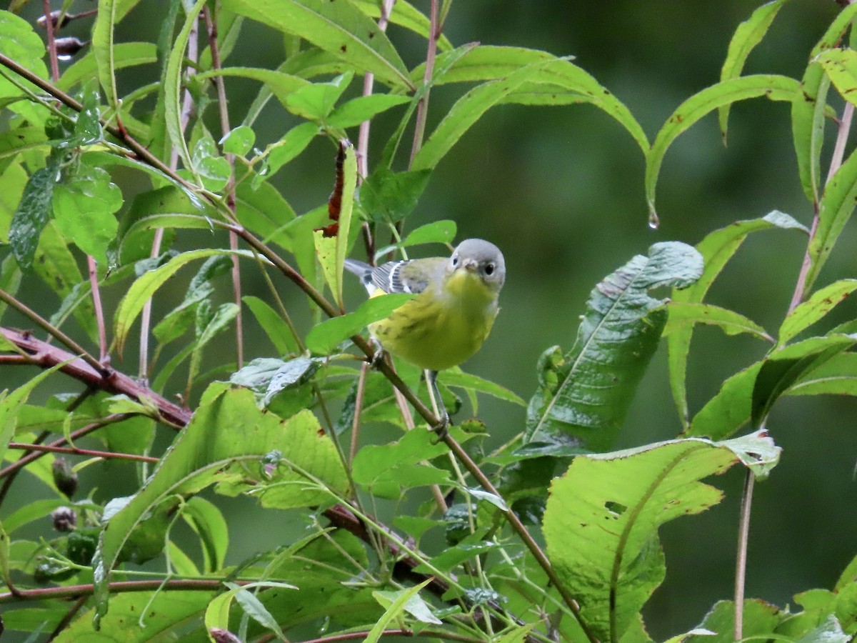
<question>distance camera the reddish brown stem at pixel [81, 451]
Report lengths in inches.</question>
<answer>~22.9in</answer>
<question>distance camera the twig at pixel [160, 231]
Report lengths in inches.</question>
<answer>~25.2in</answer>
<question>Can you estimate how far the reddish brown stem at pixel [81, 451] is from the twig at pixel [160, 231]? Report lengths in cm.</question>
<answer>~10.4cm</answer>
